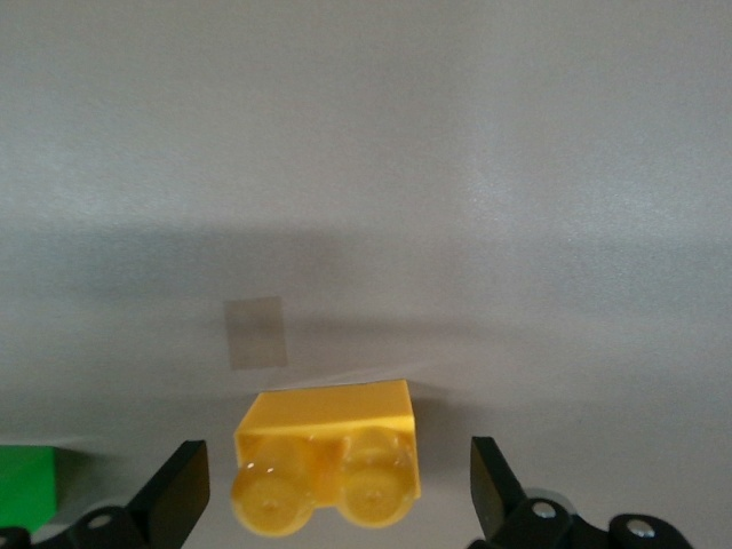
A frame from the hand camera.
<question>Is the fingertip distance to the green brick seen at (26, 486) shorter than 99 millimeters?</question>
<answer>no</answer>
<question>Is the fingertip distance to the yellow block seen at (328, 459) shorter than 20 millimeters?</question>
<answer>yes</answer>
